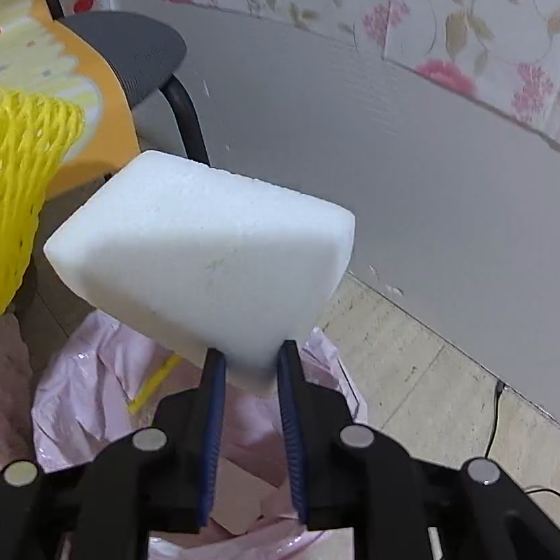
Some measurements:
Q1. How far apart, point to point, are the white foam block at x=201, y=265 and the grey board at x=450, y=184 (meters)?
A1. 0.460 meters.

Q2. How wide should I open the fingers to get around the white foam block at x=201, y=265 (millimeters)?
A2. 68 millimeters.

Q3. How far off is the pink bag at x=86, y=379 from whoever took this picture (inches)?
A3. 13.6 inches.

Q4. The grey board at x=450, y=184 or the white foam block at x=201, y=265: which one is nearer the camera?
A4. The white foam block.

